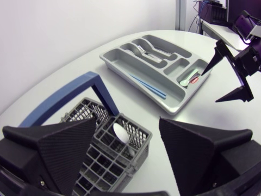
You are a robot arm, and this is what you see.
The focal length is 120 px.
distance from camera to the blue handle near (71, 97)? Roughly 4.2 in from the viewpoint.
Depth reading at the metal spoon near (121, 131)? It's about 6.6 in away.
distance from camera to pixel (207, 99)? 13.0 in from the camera.
